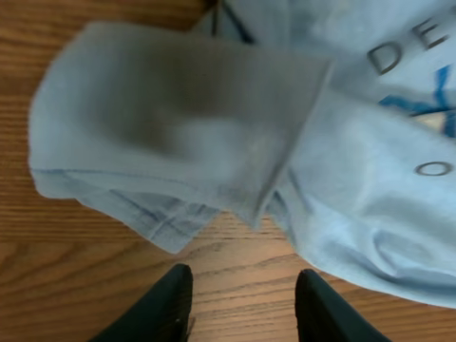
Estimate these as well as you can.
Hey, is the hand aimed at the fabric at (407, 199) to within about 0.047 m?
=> no
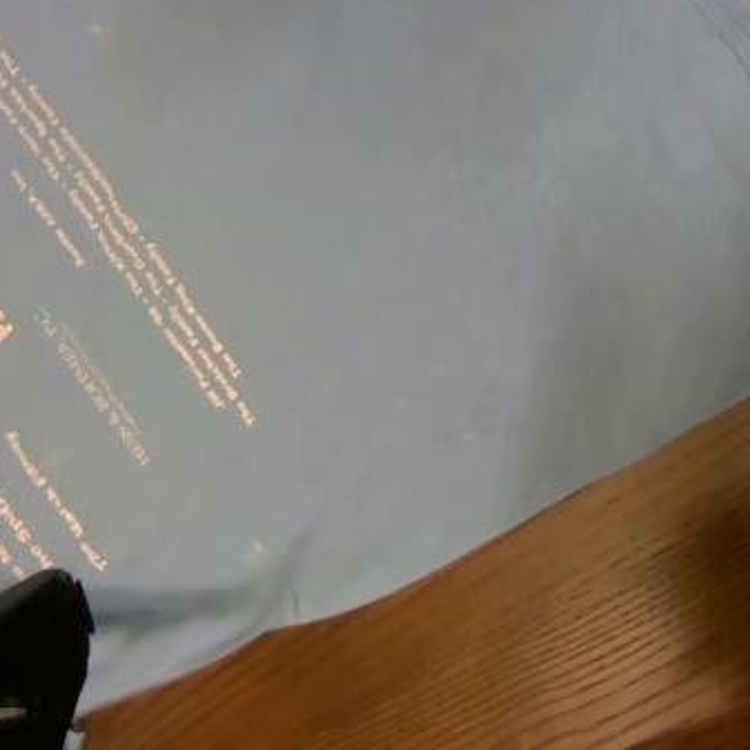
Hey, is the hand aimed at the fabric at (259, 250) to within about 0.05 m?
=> no
